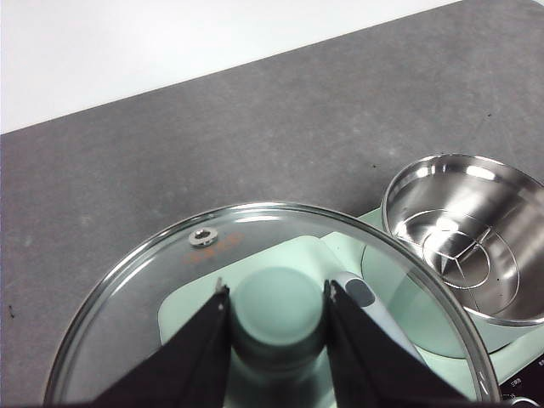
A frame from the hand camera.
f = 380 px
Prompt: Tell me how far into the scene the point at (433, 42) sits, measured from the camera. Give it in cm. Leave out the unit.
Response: 69.6

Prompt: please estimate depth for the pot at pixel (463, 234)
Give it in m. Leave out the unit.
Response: 0.383

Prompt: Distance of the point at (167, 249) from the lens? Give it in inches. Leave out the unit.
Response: 6.7

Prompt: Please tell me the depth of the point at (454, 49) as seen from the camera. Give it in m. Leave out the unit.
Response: 0.685

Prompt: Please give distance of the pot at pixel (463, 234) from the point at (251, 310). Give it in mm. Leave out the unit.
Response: 338

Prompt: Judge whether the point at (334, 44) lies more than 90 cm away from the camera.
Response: No

